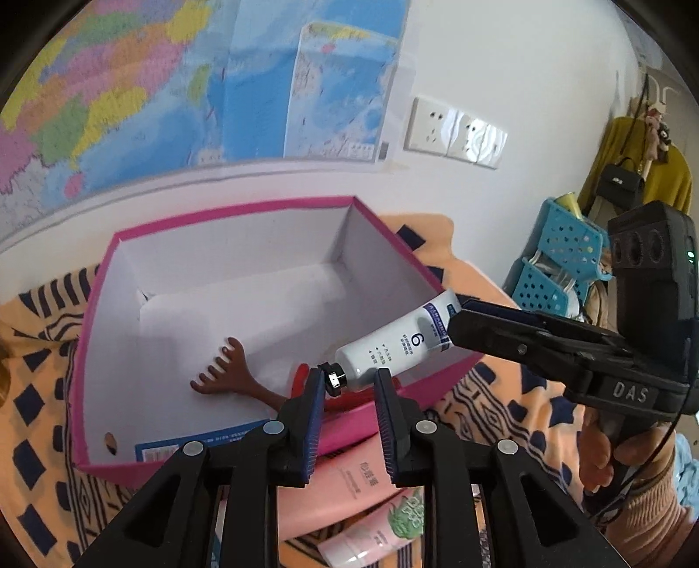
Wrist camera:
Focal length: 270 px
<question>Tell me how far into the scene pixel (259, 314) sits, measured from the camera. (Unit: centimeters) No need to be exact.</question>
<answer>30 centimeters</answer>
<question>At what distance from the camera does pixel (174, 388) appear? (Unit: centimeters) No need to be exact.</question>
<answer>21 centimeters</answer>
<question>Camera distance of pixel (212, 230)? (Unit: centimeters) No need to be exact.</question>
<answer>26 centimeters</answer>
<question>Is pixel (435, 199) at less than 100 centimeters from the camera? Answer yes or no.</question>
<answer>Yes</answer>
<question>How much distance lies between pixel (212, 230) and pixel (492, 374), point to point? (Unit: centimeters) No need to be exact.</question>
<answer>37 centimeters</answer>
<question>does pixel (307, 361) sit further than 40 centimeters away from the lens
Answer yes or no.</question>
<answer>No</answer>
